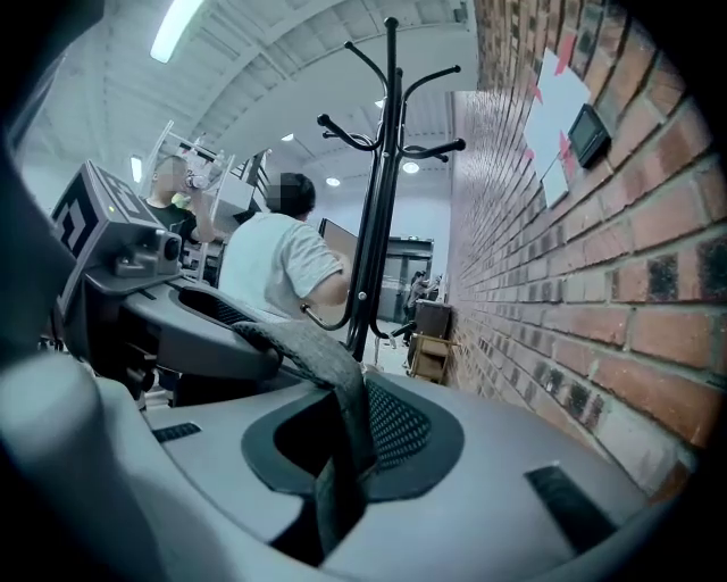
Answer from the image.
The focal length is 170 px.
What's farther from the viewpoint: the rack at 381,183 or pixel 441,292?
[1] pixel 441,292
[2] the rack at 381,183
[1] pixel 441,292
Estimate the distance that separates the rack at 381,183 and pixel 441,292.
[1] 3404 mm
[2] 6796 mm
[1] 3404 mm
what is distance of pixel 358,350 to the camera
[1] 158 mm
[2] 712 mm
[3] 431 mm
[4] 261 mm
[4] 261 mm
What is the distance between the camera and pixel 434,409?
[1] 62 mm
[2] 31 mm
[1] 62 mm
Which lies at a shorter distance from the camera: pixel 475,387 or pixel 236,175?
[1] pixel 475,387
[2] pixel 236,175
[1] pixel 475,387
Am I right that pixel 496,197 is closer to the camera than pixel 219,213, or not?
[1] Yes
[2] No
[1] Yes
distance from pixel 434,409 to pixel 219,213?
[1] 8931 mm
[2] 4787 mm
[2] 4787 mm
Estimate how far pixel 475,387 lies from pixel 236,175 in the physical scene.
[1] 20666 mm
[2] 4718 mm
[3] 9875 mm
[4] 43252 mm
[2] 4718 mm
